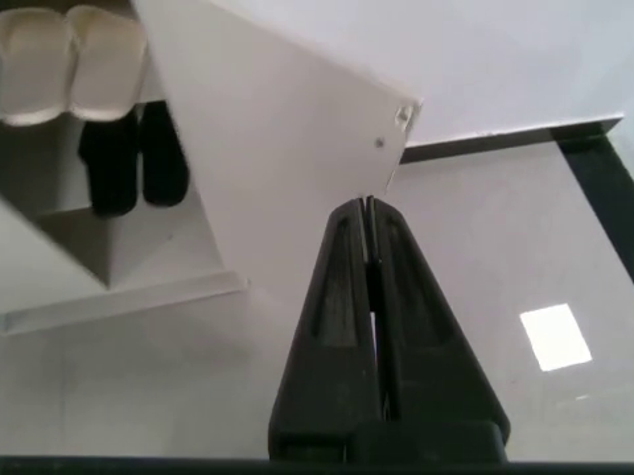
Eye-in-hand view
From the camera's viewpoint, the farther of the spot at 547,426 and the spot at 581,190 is the spot at 581,190.
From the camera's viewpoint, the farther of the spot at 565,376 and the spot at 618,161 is the spot at 618,161.
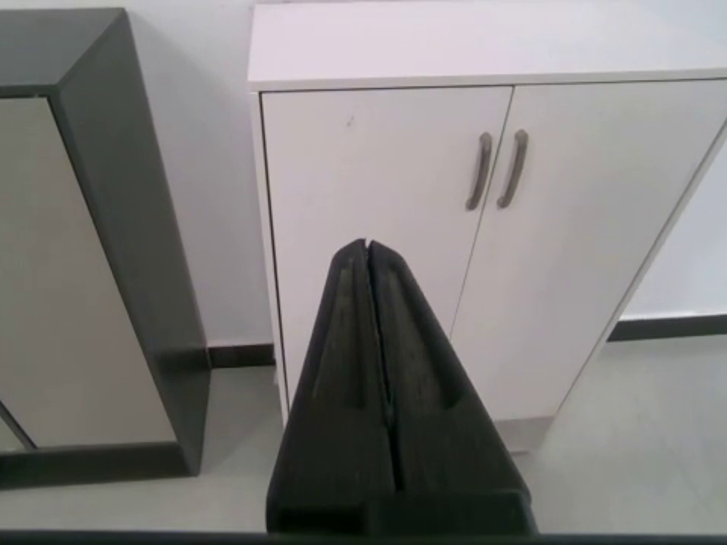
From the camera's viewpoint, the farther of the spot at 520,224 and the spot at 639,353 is the spot at 639,353.
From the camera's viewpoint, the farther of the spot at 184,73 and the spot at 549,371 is the spot at 549,371.
